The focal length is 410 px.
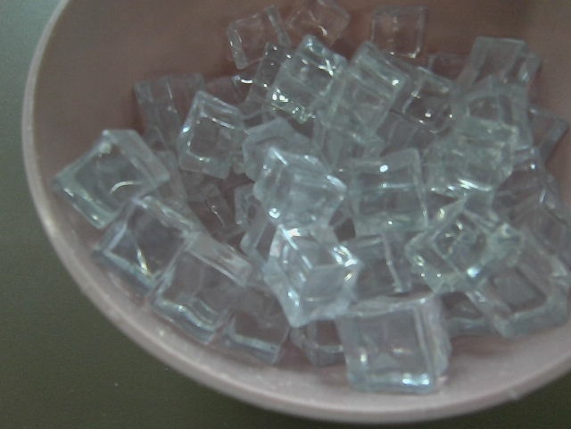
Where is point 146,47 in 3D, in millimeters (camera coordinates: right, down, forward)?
(-60, -73, 179)

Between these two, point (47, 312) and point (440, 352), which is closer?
point (440, 352)

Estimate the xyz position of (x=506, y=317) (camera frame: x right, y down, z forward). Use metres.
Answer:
(0.067, 0.031, 0.127)

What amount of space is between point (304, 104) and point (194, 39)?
0.068m

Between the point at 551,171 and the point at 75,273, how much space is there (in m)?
0.182

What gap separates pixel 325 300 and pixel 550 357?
2.33 inches

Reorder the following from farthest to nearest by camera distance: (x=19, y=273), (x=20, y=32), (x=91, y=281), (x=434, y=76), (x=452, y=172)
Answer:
(x=20, y=32) > (x=19, y=273) > (x=434, y=76) > (x=452, y=172) > (x=91, y=281)

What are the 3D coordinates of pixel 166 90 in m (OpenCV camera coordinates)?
(-0.052, -0.054, 0.179)

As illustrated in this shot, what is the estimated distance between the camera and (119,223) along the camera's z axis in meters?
0.123

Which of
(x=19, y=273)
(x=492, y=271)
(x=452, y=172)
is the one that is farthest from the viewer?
(x=19, y=273)

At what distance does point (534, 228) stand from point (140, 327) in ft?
0.418

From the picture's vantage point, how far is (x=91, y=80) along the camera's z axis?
0.152 meters

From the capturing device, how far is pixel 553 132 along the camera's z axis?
0.171 metres

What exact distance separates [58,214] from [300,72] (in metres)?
0.108

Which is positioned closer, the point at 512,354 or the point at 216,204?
the point at 512,354

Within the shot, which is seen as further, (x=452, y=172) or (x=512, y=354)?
(x=452, y=172)

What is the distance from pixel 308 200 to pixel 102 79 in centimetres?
9.2

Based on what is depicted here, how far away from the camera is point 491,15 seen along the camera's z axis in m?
0.188

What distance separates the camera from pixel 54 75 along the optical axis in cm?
13.2

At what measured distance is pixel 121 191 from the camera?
125 millimetres

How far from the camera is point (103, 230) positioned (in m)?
0.122

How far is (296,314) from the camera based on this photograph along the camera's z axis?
0.125 meters

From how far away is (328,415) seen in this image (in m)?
0.092
